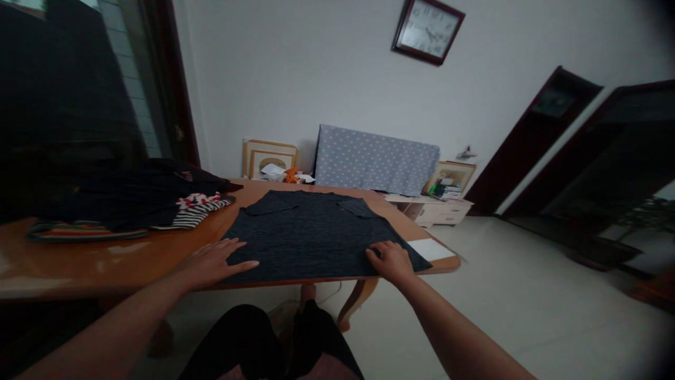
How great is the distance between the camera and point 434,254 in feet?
1.724

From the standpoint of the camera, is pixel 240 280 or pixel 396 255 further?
pixel 396 255

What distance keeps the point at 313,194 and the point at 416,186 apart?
5.194 ft

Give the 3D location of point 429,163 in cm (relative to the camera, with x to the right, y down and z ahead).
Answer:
(100.9, -46.3, 188.7)

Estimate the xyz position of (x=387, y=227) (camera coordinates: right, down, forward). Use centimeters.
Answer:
(18.5, 16.9, 65.0)

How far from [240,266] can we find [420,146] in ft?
6.264

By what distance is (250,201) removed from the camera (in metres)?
0.696

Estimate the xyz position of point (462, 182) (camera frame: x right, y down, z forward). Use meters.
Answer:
(1.710, -0.229, 2.334)

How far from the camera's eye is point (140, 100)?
110.0 cm

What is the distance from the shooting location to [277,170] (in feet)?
5.352

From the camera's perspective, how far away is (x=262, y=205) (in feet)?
2.227

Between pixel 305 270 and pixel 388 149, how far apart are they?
5.277ft

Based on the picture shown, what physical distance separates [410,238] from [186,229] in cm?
70.3

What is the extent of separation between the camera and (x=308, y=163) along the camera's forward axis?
161.2 cm

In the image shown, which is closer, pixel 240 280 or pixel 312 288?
pixel 240 280

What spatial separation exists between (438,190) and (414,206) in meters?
0.510

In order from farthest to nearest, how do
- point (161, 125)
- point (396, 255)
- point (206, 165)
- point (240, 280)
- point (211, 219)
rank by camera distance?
point (206, 165) → point (161, 125) → point (211, 219) → point (396, 255) → point (240, 280)

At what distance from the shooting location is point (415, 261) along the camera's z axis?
48.9 cm

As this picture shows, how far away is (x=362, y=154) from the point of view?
1600 mm

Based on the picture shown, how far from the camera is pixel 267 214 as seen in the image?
620mm

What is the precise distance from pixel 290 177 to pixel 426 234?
1266mm

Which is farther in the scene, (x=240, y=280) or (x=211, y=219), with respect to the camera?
(x=211, y=219)

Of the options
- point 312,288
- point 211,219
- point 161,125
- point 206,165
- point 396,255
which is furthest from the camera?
point 206,165
